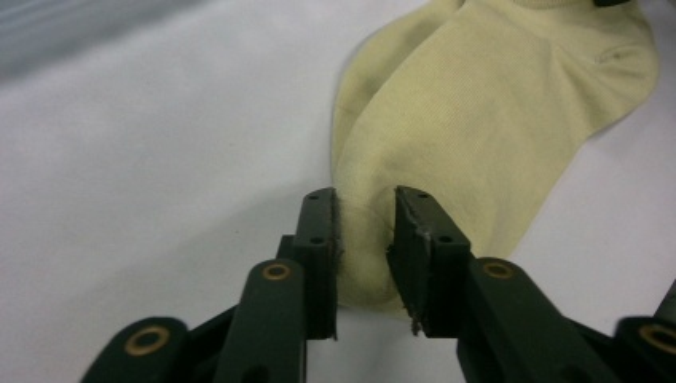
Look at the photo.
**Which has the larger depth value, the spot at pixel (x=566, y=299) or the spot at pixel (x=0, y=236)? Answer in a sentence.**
The spot at pixel (x=566, y=299) sits farther back.

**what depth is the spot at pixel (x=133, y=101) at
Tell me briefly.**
Depth: 0.11 meters.

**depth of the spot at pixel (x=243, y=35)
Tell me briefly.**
Close to 0.13 meters.

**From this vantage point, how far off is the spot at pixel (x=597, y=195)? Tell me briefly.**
0.14 meters, roughly.

